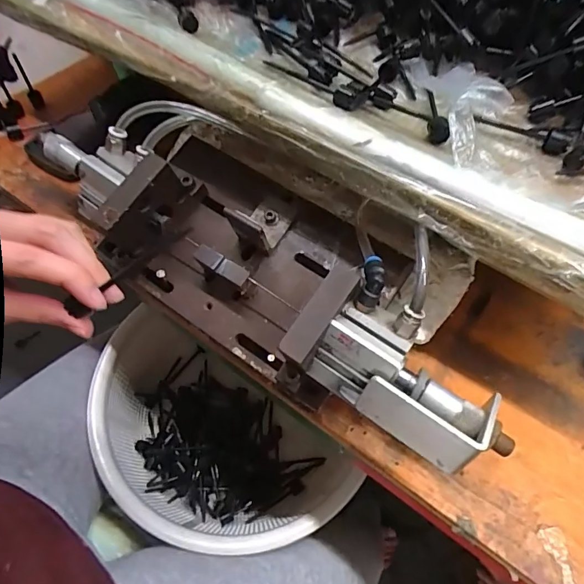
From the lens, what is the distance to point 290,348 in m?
0.277

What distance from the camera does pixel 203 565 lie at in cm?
43.4

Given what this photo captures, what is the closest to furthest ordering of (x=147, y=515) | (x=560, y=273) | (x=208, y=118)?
(x=560, y=273) → (x=208, y=118) → (x=147, y=515)

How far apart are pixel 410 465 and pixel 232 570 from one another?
234 mm

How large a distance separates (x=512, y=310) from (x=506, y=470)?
0.147 meters

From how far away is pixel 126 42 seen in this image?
36.8cm

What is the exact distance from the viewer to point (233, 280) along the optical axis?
34.1 centimetres

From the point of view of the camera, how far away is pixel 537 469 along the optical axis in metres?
0.334

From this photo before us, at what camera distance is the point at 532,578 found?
11.74 inches

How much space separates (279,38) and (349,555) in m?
0.547

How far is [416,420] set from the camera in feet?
0.886

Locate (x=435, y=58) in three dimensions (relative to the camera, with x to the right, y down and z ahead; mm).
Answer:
(116, -188, 348)

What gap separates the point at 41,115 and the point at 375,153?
43.7 cm

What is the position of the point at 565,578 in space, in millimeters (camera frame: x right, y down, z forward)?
(187, 196, 295)

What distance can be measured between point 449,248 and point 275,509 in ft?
1.340

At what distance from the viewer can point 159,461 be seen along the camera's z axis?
56.8 centimetres

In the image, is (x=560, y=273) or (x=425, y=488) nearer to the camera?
(x=560, y=273)

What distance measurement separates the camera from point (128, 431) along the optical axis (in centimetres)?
57.4

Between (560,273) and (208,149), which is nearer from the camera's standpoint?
(560,273)

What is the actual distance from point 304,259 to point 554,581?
292mm

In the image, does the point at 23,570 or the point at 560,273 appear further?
the point at 23,570

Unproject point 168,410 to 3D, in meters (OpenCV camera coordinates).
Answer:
(-0.172, 0.165, 0.603)

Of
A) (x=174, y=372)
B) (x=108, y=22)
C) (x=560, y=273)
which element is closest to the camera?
(x=560, y=273)
